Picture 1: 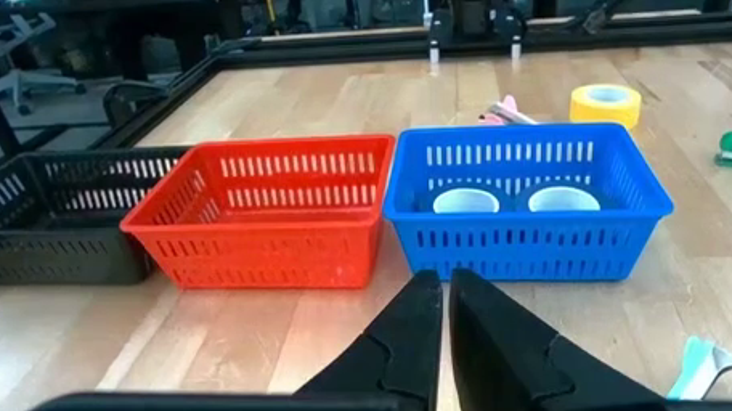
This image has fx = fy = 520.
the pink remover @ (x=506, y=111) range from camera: 47.7 cm.
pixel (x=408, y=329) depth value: 7.5 cm.
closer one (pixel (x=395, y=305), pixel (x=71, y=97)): Pixel (x=395, y=305).
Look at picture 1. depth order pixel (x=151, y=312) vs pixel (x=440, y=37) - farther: Pixel (x=440, y=37).
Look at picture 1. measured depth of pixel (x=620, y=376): 6.1 cm.
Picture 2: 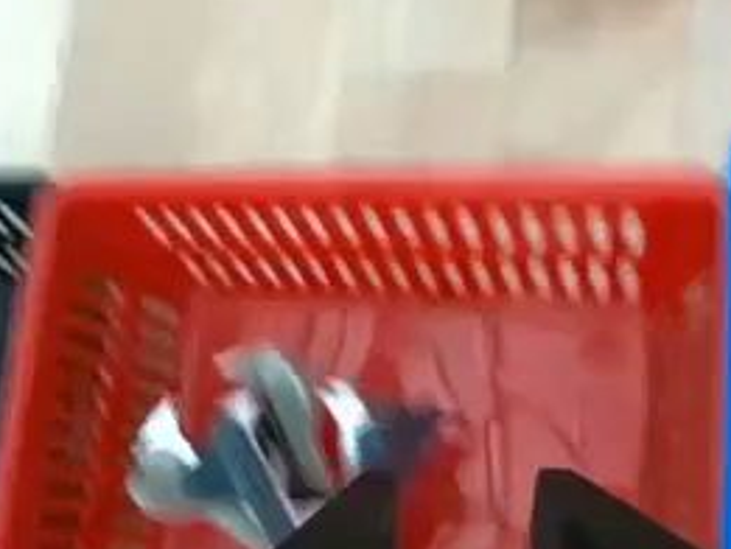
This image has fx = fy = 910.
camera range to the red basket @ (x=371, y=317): 24.3 cm.
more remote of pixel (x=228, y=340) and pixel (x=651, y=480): Pixel (x=228, y=340).
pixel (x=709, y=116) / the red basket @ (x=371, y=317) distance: 10.3 cm.
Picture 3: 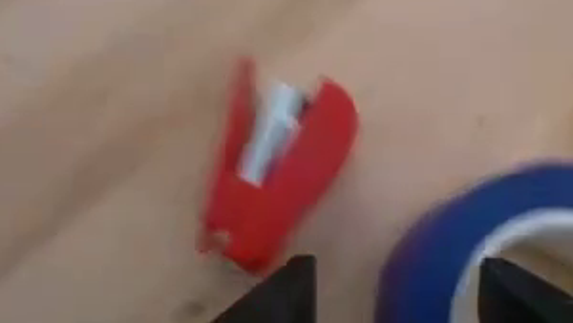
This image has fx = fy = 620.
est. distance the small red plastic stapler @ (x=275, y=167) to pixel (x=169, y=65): 3.8 cm.
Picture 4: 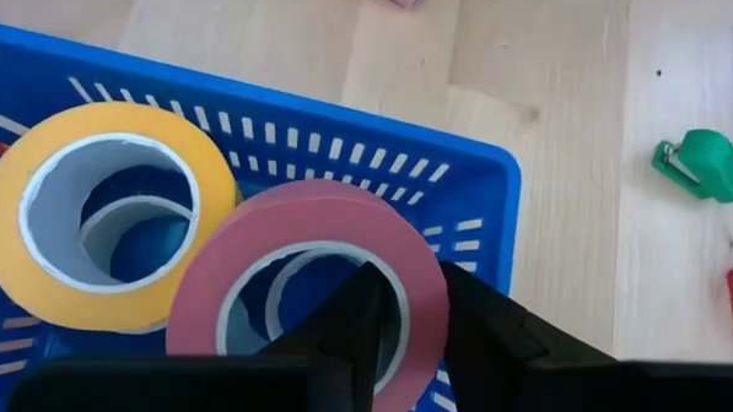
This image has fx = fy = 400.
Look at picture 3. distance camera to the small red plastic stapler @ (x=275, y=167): 11.5 cm.
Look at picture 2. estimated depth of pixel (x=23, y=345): 20.2 cm.
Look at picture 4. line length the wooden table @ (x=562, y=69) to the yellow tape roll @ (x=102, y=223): 21.2 cm.
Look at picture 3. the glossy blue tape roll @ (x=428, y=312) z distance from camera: 10.3 cm.
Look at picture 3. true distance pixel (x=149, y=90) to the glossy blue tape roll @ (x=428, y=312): 7.3 cm.
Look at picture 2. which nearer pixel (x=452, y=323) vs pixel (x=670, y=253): Pixel (x=670, y=253).
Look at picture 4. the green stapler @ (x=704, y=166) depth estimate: 18.4 cm.
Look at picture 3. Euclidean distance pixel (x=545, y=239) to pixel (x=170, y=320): 7.6 cm.
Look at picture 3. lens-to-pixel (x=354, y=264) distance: 12.8 cm.
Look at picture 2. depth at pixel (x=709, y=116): 23.8 cm.
